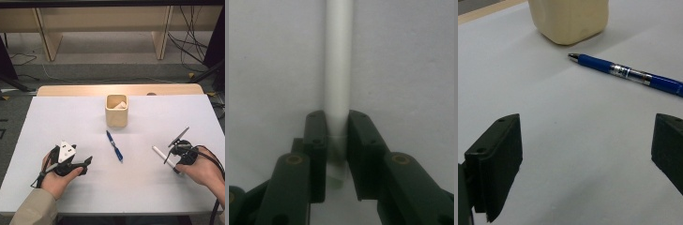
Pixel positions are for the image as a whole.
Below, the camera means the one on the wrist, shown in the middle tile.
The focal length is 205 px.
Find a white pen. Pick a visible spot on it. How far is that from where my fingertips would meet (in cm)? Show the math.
Where the fingertips would meet: pixel (333, 124), depth ≈ 11.2 cm
White pen: pixel (338, 61), depth ≈ 8.3 cm
Ahead = object depth - fingertip depth = 8.3 - 11.2 = -2.9 cm
Right of the fingertips ≈ -0.1 cm
Down from the fingertips ≈ -2.7 cm
Total distance = √(ahead² + right² + down²) = √((-2.9)² + (-0.1)² + (-2.7)²) = 4.0 cm
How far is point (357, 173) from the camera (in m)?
0.074
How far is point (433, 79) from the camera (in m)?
0.106
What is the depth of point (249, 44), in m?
0.107
